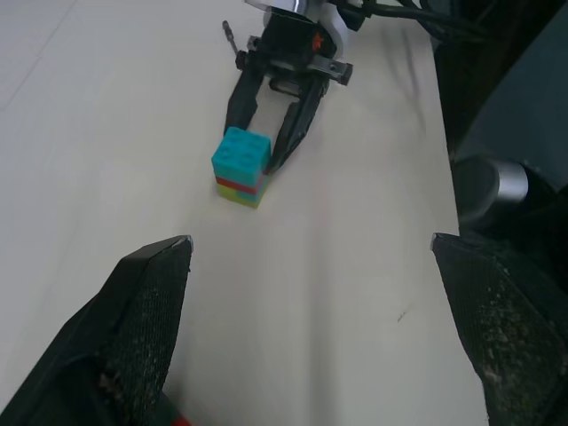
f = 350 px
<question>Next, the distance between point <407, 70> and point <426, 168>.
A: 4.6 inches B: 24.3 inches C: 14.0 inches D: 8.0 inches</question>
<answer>A</answer>
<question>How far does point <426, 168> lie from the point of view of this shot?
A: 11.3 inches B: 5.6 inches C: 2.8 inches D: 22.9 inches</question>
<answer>A</answer>
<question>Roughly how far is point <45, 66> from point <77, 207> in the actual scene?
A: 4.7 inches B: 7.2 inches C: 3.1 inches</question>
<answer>B</answer>
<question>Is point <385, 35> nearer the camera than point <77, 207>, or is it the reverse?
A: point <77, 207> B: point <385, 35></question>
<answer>A</answer>
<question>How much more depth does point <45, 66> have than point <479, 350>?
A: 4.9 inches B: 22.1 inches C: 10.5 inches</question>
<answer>C</answer>
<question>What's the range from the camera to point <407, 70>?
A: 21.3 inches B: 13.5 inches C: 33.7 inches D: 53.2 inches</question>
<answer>B</answer>
